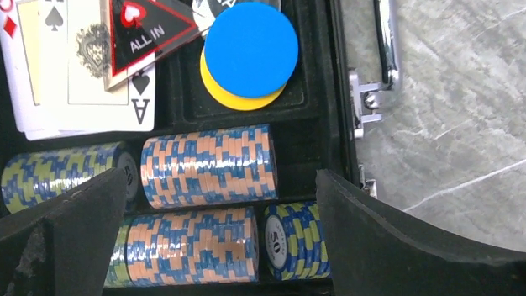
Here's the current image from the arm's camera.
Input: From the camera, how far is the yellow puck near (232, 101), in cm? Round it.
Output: 21 cm, roughly.
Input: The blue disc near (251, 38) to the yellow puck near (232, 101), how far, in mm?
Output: Just about 36 mm.
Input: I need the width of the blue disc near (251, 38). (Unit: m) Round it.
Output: It's about 0.05 m across.
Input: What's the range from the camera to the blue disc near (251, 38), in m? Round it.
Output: The blue disc near (251, 38) sits about 0.19 m away.
